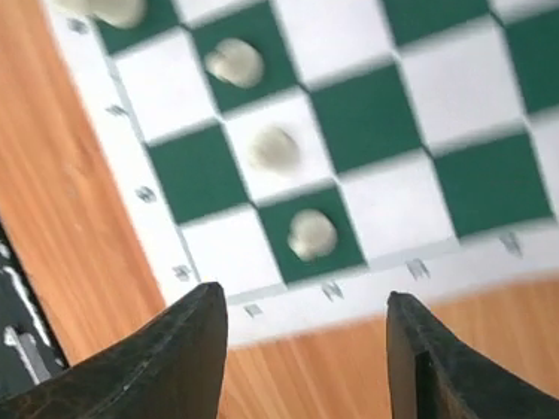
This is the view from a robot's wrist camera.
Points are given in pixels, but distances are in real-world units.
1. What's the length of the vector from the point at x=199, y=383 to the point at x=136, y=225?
Straight line: 16.3 centimeters.
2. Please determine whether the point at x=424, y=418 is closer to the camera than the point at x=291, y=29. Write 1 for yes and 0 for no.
1
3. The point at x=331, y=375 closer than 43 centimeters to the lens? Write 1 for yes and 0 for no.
1
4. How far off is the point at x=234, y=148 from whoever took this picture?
Roughly 26.0 centimeters.
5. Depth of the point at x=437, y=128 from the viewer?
The depth is 23.1 centimeters.
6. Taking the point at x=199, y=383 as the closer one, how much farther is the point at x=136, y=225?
About 15.4 centimeters.
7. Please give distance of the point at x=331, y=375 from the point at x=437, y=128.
I get 11.6 centimeters.
